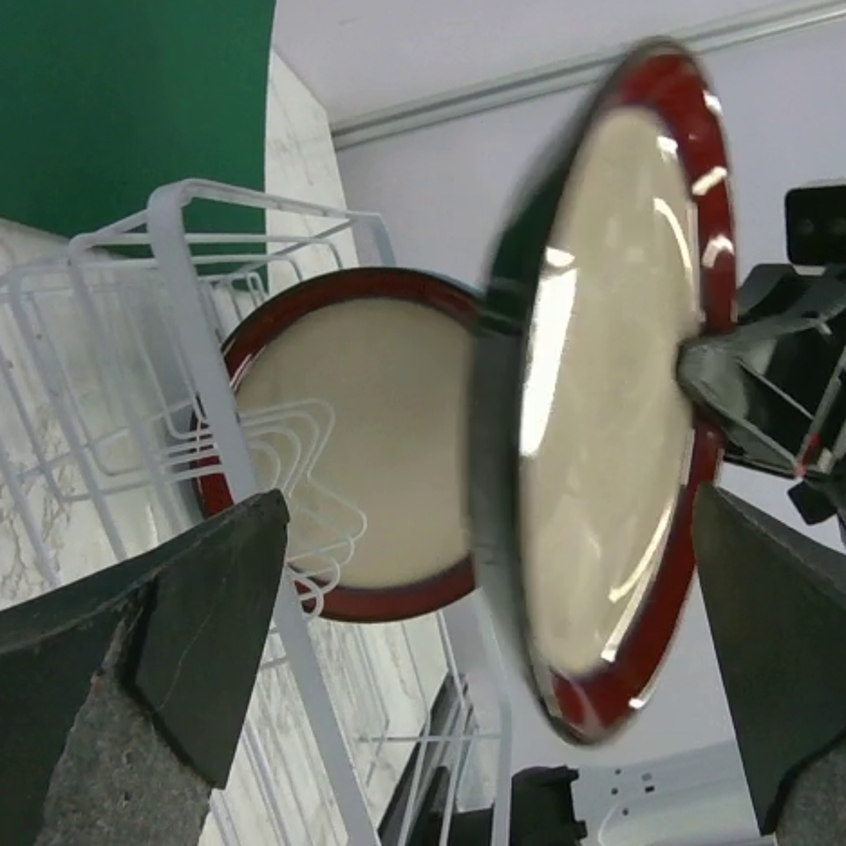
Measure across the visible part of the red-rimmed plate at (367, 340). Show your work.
Real span: about 19.5 cm
Edge pixels: (346, 619), (350, 270)
Apparent span = sqrt((350 - 346)^2 + (619 - 270)^2) = 349 px
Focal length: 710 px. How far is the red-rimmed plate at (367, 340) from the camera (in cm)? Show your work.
Distance = focal length * real span / apparent span = 710 * 19.5 / 349 = 39.7 cm
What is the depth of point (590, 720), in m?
0.197
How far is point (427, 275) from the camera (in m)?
0.387
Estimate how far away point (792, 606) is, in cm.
9.7
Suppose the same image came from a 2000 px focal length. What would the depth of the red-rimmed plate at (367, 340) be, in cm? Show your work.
Distance = focal length * real span / apparent span = 2000 * 19.5 / 349 = 111.7 cm
